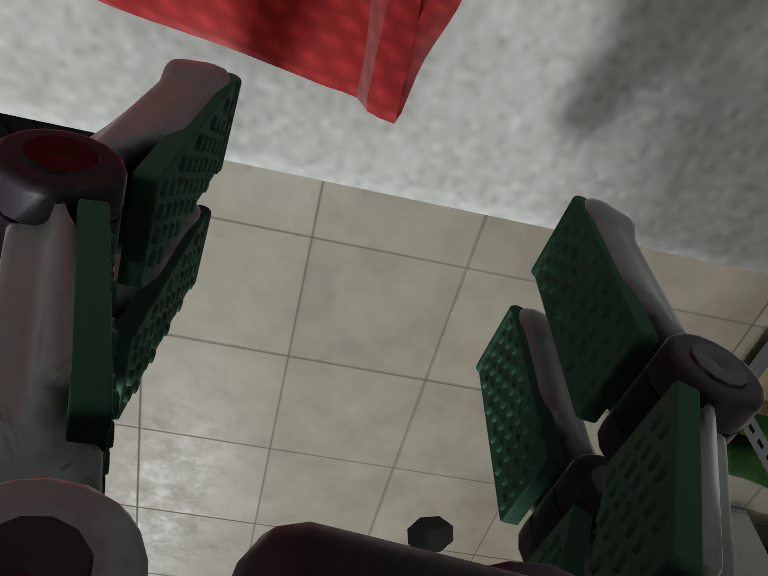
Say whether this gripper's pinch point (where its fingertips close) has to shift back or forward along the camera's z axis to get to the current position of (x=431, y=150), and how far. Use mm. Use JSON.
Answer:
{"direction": "forward", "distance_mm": 64}

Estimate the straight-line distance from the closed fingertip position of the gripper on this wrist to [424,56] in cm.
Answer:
7.2

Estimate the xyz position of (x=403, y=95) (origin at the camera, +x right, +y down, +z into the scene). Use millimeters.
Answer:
(5, -51, 178)

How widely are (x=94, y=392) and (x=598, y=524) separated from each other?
0.07m

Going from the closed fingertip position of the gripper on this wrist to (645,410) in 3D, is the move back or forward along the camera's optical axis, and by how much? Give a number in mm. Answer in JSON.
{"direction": "back", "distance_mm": 34}

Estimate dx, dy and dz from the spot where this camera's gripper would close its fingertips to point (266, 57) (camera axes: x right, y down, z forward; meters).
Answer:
(-0.027, -0.056, 0.037)

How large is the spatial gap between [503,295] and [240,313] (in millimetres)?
524

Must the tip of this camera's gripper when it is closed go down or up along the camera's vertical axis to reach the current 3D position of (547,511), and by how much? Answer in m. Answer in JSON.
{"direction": "down", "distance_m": 0.042}

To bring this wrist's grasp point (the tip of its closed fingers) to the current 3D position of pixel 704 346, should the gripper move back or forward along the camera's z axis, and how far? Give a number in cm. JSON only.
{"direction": "back", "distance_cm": 3.3}

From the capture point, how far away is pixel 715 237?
0.22 metres

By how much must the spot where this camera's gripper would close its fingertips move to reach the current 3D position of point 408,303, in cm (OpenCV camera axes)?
(5.1, 3.3, 120.1)

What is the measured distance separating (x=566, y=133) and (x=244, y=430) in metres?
1.46

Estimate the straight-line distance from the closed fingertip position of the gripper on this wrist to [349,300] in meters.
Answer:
1.20

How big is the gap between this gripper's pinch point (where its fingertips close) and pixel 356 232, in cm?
111.1

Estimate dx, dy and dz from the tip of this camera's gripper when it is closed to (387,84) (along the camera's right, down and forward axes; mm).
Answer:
(4, -49, 35)

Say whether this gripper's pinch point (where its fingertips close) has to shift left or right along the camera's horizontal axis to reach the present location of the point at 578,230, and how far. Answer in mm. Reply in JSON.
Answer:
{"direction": "right", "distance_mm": 41}

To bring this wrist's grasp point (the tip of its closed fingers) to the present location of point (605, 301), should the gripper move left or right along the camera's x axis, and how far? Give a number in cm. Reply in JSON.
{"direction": "right", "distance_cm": 4.0}

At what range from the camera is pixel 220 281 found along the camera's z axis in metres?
1.31

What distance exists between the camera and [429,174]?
204 millimetres

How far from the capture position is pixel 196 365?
4.717 ft
